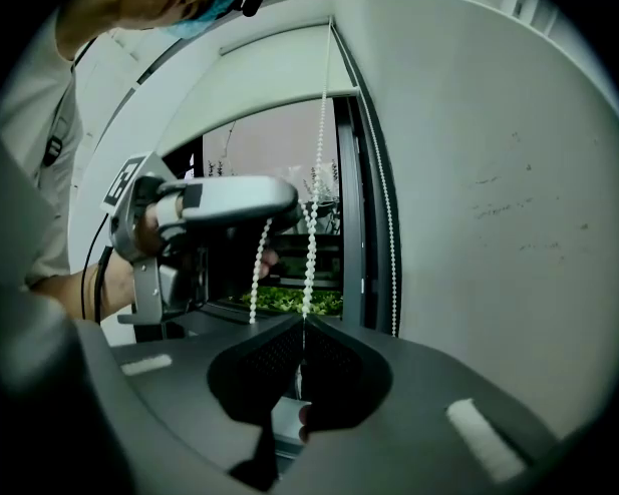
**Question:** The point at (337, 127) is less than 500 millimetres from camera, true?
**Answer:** Yes.

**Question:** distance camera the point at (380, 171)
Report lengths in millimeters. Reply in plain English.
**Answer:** The scene depth at the point at (380, 171) is 215 millimetres.

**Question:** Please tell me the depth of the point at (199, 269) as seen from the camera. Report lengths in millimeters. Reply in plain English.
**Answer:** The range from the camera to the point at (199, 269) is 120 millimetres.

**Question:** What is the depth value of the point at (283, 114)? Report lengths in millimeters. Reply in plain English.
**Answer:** The distance between the camera and the point at (283, 114) comes out to 306 millimetres.

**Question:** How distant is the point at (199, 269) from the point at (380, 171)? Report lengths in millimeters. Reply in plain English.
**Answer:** Going straight from the point at (380, 171) to the point at (199, 269) covers 275 millimetres.

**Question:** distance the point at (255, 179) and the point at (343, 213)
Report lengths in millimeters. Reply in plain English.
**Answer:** The point at (343, 213) lies at a distance from the point at (255, 179) of about 187 millimetres.

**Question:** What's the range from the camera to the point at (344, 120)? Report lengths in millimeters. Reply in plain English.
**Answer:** The range from the camera to the point at (344, 120) is 275 millimetres.

